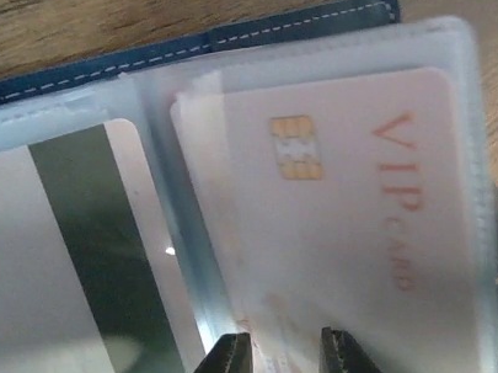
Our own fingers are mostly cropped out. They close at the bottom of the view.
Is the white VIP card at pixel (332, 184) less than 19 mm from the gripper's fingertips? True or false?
false
